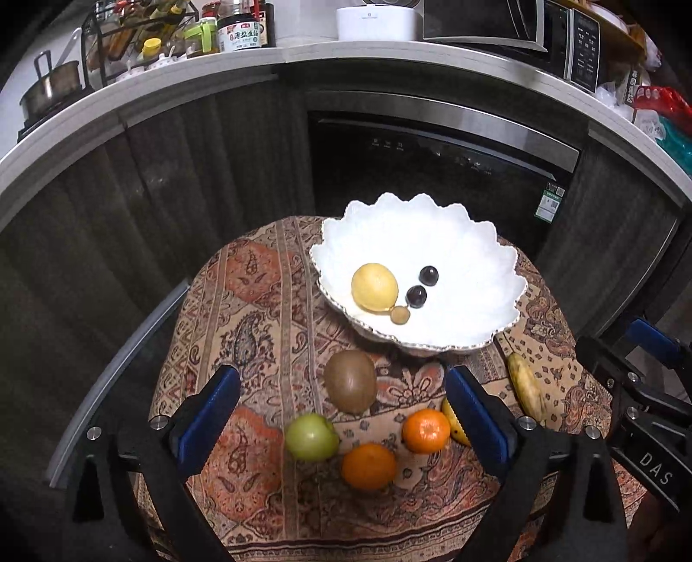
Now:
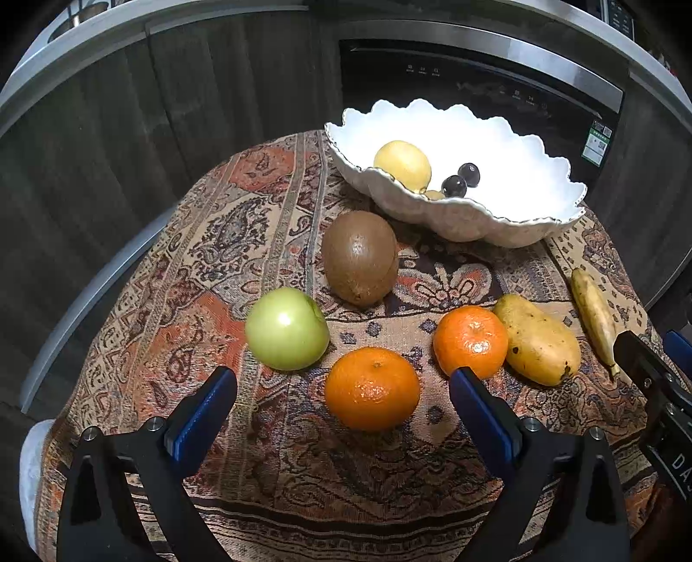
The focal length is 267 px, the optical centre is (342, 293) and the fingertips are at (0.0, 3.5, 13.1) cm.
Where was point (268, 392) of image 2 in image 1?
[304, 472]
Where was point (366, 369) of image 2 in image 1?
[365, 460]
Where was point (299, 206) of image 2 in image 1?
[294, 322]
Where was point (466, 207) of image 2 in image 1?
[422, 350]
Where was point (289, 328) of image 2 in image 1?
[313, 439]
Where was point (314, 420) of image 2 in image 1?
[336, 485]
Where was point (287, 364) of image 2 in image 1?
[314, 457]
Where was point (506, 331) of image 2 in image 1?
[448, 422]
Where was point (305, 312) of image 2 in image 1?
[322, 428]
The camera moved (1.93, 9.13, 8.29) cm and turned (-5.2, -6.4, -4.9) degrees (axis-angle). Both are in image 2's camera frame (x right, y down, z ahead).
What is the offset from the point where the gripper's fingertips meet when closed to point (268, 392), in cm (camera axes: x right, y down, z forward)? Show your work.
Match in image 1: (304, 472)
Lens distortion: too large to triangulate
Estimated depth: about 15.1 cm
Right of the camera: about -4.5 cm
Down from the camera: about 6.1 cm
From the fingertips = (right, down, depth) - fingertips = (-4.5, 6.1, 15.1) - (0.0, 3.5, 13.1) = (-4.5, 2.6, 2.0) cm
Would closing now pinch that exact spot? no
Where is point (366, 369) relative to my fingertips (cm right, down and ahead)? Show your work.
Match in image 1: (365, 460)
Lens distortion: too large to triangulate
Estimated depth: about 12.1 cm
Right of the camera = (x - centre x) * depth / focal length = (366 - 342) * 12.1 / 267 = 1.1 cm
Down from the camera = (y - centre y) * depth / focal length = (369 - 293) * 12.1 / 267 = 3.4 cm
From the fingertips = (right, down, depth) - fingertips = (1.1, 3.4, 12.1) - (0.0, 3.5, 13.1) = (1.1, -0.1, -1.0) cm
Would closing now pinch that exact spot? yes
